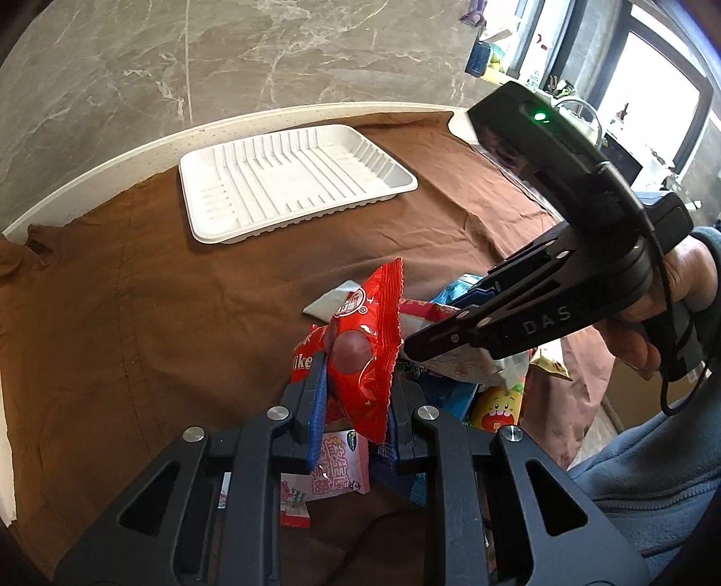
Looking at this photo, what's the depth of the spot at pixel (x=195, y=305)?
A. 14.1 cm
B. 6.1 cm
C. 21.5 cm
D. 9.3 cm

C

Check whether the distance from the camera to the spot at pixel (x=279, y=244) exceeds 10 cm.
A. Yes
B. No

A

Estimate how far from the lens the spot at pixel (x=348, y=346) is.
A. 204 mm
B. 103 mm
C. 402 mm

B

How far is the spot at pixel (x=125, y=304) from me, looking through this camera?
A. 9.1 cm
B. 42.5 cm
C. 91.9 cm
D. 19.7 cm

D

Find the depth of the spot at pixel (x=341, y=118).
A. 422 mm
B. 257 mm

A

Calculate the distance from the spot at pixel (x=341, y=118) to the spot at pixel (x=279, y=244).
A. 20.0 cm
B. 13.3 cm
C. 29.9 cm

C

